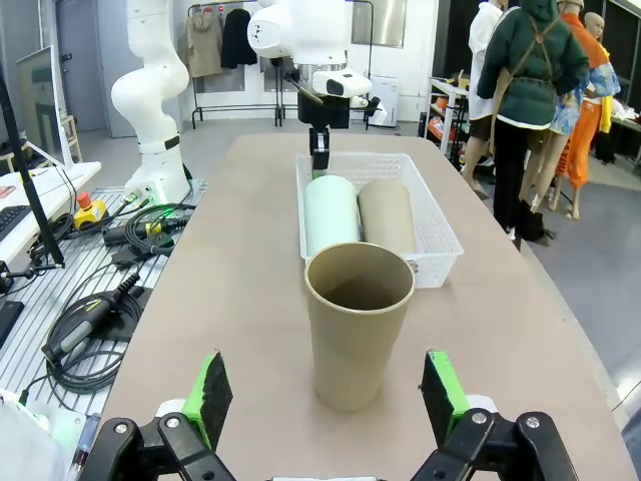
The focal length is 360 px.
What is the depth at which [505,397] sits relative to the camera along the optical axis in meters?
0.356

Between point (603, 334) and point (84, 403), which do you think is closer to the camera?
point (84, 403)

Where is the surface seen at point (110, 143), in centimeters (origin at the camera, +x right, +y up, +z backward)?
(-236.8, 123.5, -347.4)

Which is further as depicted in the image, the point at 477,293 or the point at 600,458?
the point at 477,293

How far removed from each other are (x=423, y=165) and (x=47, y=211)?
104.6 cm

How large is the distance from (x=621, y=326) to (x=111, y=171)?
12.995 feet

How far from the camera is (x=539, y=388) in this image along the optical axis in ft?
1.184

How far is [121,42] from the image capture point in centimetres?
293.1

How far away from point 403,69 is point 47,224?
3.861m

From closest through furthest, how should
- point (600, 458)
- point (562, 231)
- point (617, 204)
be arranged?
point (600, 458)
point (562, 231)
point (617, 204)

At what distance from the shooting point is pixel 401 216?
501 millimetres

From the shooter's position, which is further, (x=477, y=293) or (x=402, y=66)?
(x=402, y=66)

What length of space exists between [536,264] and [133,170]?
10.406ft

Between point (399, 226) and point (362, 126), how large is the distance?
355.8 centimetres

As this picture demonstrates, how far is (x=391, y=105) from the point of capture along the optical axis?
3.649 metres

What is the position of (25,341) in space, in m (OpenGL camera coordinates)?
(-0.598, -0.175, -0.545)

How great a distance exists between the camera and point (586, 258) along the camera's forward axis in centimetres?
202.9

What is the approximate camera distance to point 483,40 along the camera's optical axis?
5.620 ft

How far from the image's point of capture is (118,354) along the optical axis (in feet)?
1.819

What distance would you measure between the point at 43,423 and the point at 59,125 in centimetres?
72.5

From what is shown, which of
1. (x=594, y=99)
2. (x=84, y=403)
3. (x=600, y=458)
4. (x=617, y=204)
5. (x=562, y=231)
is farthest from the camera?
(x=617, y=204)

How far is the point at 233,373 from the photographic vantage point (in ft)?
1.263

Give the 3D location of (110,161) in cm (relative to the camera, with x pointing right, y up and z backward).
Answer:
(-204.3, 89.2, -303.3)
